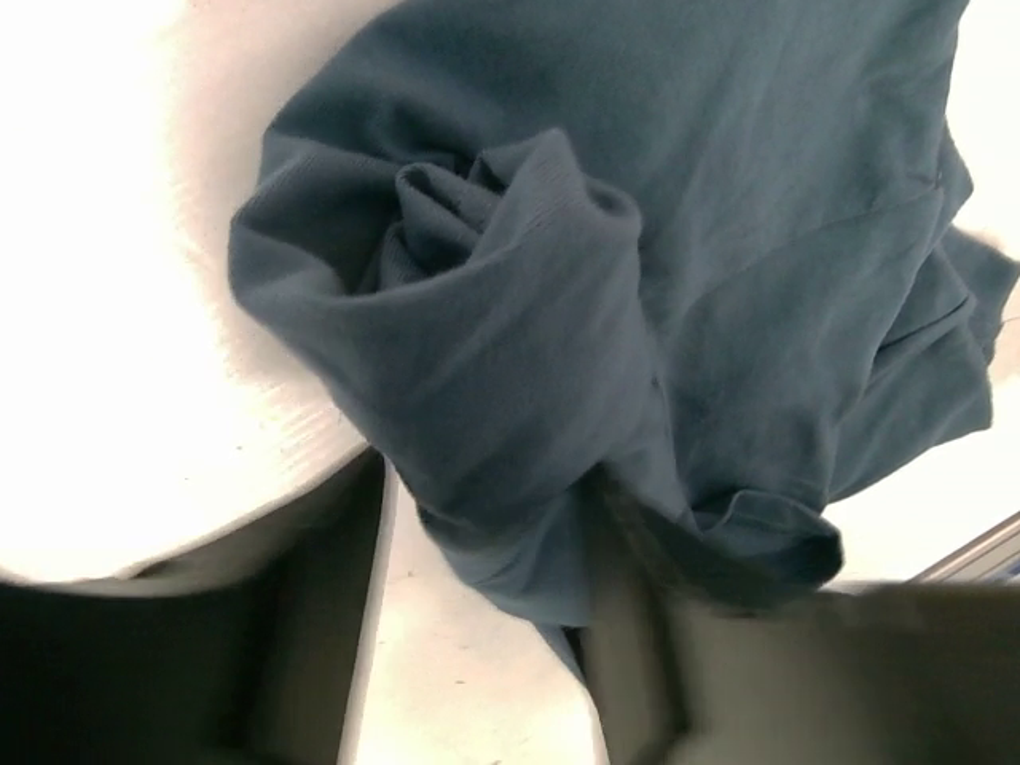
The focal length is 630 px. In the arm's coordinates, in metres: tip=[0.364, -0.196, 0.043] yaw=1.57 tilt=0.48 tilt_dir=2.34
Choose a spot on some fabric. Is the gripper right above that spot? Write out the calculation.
Fabric: at (564, 238)
Spot straight below the gripper: (482, 460)
Offset right in the image ≈ 0.012 m
Offset up in the image ≈ 0.057 m
Image right, in the arm's axes = (cos(yaw), sin(yaw)) = (cos(1.57), sin(1.57)) = (0.001, 1.000)
Image up, in the arm's axes = (-sin(yaw), cos(yaw)) = (-1.000, 0.001)
Move = offset right × image right + offset up × image up = 0.012 × (0.001, 1.000) + 0.057 × (-1.000, 0.001) = (-0.057, 0.012) m
Goal = tip + move = (0.364, -0.196) + (-0.057, 0.012) = (0.307, -0.184) m
Distance to move = √((-0.057)² + 0.012²) = 0.058 m
Lined up (within 0.02 m)? 0.058 ≥ 0.02, so no
